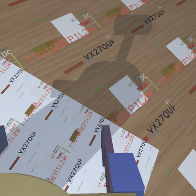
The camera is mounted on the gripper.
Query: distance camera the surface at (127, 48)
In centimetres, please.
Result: 30.6 cm
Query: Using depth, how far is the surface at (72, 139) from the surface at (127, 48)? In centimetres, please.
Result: 20.2 cm
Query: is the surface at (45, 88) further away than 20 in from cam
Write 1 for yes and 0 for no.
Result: 0
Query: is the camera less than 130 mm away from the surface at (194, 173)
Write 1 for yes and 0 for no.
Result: 0
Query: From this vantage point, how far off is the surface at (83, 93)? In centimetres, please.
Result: 25.5 cm
